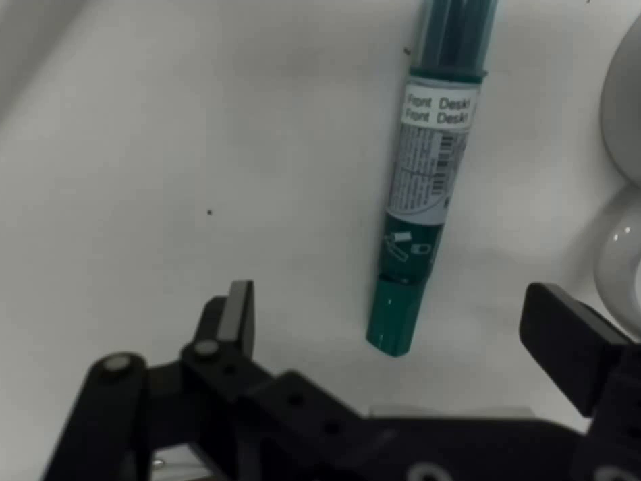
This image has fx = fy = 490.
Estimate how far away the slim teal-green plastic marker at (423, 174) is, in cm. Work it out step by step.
Physical size ~ 2.2 cm
Edges: (391, 169), (456, 180)
Apparent size = sqrt((456 - 391)**2 + (180 - 169)**2) = 66 px
Depth = focal length * physical size / apparent size = 490 * 2.2 / 66 = 16.3 cm
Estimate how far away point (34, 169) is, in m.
0.189
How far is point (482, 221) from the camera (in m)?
0.194
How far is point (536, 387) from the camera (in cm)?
22.4
